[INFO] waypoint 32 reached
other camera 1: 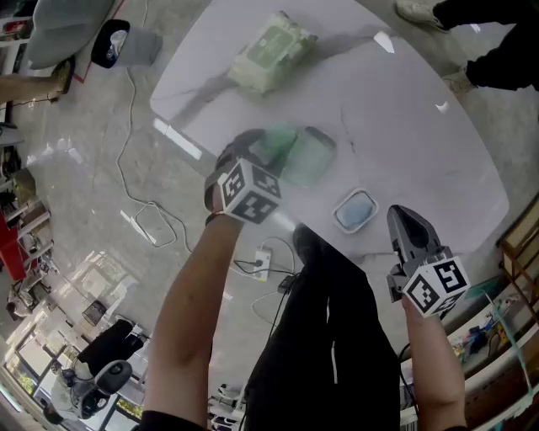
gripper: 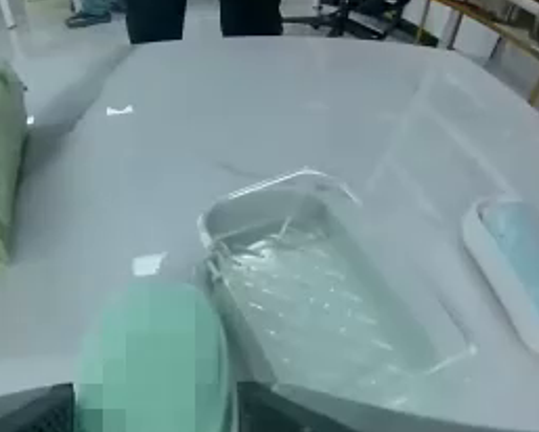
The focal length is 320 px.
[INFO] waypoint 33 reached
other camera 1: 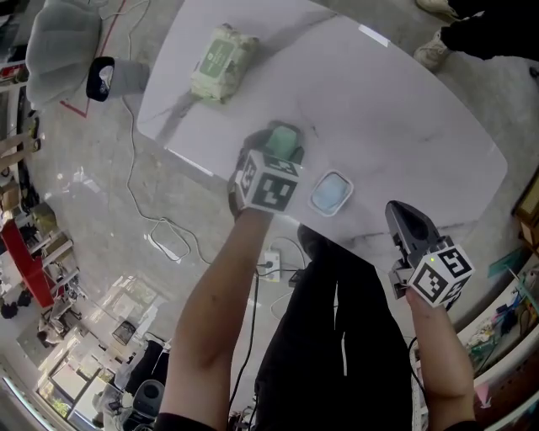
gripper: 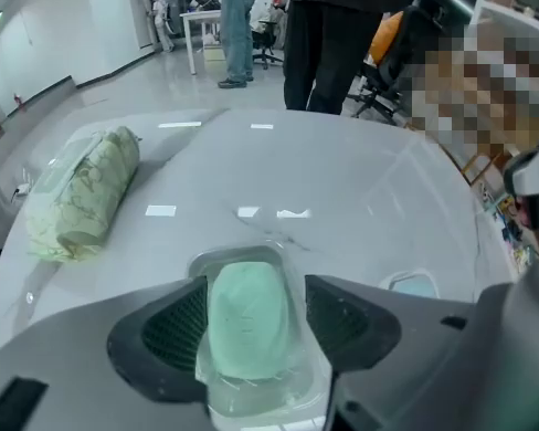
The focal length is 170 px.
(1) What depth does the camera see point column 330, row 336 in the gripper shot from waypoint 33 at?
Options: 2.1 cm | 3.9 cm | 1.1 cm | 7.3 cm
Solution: 7.3 cm
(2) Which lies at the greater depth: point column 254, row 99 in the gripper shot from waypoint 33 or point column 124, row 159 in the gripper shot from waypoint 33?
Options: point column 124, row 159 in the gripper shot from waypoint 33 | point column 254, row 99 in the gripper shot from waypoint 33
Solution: point column 254, row 99 in the gripper shot from waypoint 33
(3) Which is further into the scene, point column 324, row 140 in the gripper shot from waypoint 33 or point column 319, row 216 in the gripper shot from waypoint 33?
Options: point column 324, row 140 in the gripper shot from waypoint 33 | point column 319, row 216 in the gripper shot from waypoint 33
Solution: point column 324, row 140 in the gripper shot from waypoint 33
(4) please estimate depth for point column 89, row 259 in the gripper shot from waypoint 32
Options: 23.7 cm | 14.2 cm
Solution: 14.2 cm
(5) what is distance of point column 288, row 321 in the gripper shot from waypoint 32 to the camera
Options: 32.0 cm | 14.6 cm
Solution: 14.6 cm
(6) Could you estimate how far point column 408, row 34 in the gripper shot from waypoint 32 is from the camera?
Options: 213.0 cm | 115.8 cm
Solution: 213.0 cm
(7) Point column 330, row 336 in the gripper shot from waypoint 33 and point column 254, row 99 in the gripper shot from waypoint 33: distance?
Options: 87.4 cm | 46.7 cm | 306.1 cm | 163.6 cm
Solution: 163.6 cm
